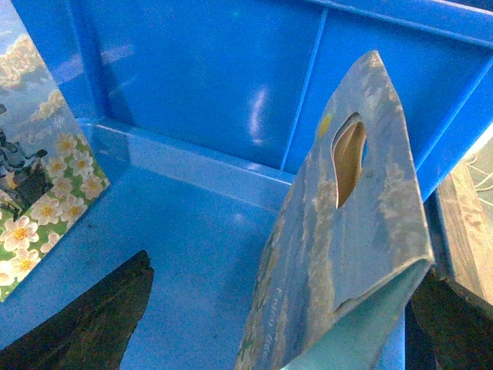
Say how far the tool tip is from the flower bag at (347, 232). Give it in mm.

26

